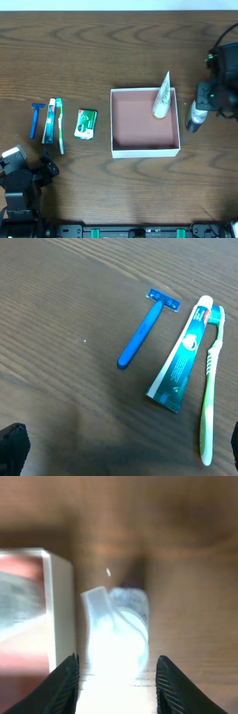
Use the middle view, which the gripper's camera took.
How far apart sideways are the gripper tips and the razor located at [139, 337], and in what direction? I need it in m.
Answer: 0.016 m right or so.
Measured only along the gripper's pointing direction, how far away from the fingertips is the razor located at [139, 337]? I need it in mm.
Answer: That'd be 142 mm.
